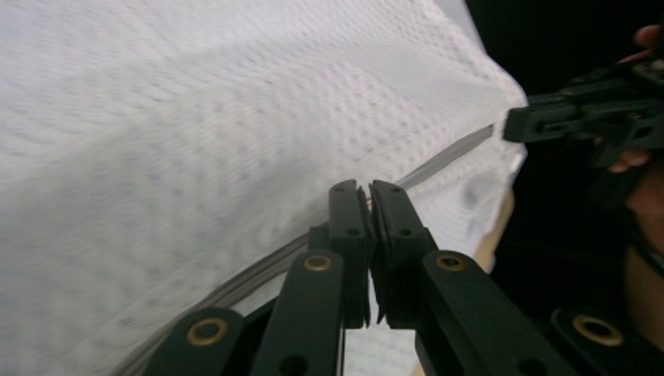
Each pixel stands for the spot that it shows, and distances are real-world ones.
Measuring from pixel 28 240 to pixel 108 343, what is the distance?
0.03 metres

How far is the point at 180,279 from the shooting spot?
0.09 metres

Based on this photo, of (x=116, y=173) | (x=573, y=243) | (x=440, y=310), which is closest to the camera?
(x=440, y=310)

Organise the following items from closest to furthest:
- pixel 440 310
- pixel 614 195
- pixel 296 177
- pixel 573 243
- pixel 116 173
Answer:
pixel 440 310 < pixel 116 173 < pixel 296 177 < pixel 614 195 < pixel 573 243

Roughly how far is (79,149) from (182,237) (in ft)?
0.11

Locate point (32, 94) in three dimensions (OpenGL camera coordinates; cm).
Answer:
(-8.5, 2.6, -9.6)

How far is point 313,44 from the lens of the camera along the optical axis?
0.574 ft

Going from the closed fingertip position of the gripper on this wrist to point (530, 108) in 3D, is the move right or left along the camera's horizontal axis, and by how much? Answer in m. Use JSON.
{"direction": "right", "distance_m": 0.101}

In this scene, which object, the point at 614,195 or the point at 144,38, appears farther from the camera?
the point at 614,195

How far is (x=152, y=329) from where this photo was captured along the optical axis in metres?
0.08

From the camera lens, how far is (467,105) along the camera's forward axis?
0.605 ft

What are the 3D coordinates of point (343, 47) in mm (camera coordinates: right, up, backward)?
(6, 77, -186)

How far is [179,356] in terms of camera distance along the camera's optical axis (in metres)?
0.05

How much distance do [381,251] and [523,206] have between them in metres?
0.42

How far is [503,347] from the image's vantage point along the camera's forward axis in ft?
0.16

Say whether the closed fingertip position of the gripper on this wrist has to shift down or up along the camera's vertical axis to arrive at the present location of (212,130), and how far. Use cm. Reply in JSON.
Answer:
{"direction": "up", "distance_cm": 2.4}

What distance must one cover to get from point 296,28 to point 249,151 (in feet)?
0.31

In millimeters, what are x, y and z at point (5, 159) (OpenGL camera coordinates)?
(-87, 8, -90)

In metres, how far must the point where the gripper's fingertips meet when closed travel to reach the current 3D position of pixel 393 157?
0.05

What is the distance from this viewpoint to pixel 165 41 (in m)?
0.12

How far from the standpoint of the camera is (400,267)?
0.08 metres

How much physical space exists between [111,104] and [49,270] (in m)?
0.06

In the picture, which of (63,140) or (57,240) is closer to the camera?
(57,240)

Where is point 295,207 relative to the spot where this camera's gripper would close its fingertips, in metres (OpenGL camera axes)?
(-0.022, 0.001, 0.004)

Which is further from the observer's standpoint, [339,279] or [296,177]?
[296,177]

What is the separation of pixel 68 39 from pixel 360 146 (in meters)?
0.10

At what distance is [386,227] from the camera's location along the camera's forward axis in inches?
3.32
